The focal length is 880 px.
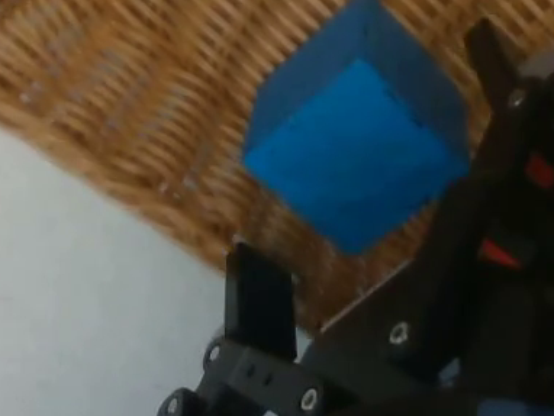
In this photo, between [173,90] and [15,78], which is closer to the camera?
[15,78]

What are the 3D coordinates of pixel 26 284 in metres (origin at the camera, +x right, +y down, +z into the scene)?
(-0.109, 0.033, 0.379)

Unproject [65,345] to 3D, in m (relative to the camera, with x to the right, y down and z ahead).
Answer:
(-0.096, 0.063, 0.395)

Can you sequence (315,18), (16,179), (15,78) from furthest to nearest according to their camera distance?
1. (16,179)
2. (315,18)
3. (15,78)

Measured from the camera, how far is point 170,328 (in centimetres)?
38.5

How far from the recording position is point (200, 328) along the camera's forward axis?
383 millimetres

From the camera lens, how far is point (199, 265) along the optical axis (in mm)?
366

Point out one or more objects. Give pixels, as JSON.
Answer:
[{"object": "blue block", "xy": [357, 144]}]

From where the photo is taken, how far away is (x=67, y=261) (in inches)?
14.61

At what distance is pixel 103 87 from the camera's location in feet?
0.957

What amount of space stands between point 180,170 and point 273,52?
51 mm

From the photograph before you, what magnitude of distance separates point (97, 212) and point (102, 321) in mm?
56

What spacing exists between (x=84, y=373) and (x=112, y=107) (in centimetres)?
16.1

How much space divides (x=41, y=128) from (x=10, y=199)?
9.5 centimetres

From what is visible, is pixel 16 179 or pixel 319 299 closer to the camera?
pixel 319 299

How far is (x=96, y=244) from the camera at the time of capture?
1.200ft

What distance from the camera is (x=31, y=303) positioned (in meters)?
0.385

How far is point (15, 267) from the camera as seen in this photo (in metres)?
0.375
